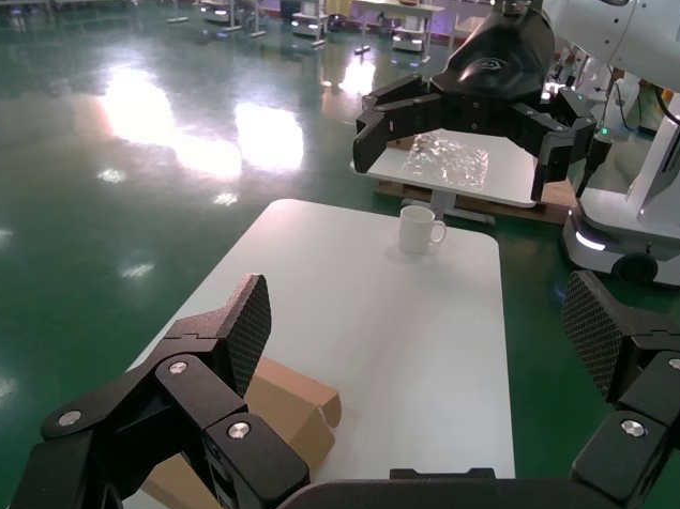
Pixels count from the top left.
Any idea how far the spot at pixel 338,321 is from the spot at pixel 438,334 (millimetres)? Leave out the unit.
180
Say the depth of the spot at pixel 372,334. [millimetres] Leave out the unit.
814
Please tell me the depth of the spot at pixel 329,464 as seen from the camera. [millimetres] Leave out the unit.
608
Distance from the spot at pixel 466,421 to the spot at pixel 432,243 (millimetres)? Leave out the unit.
487
